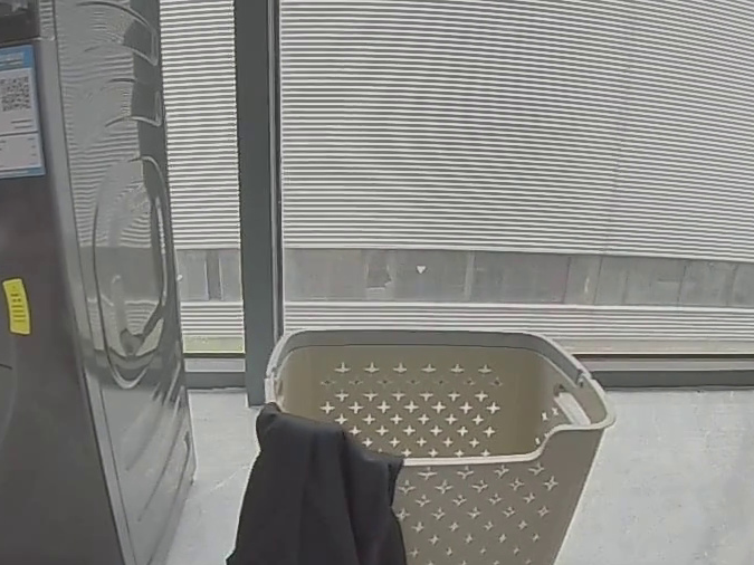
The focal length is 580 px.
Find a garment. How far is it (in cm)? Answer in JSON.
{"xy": [315, 530], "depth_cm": 55.5}
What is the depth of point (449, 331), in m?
0.783
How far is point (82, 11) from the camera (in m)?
0.480
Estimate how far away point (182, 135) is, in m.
1.138
